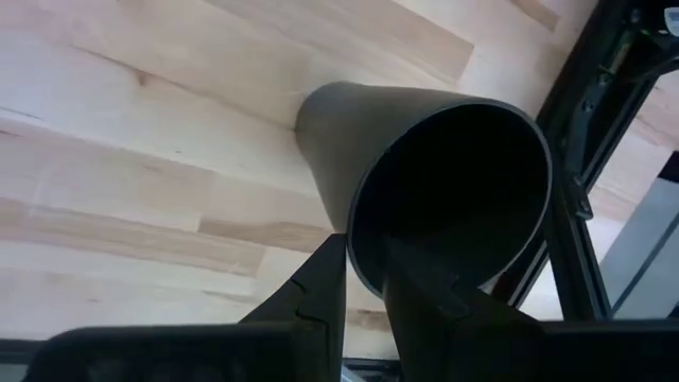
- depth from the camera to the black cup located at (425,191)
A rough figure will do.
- about 7 in
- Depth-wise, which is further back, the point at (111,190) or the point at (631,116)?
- the point at (631,116)
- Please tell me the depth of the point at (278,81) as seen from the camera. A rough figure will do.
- about 8 in
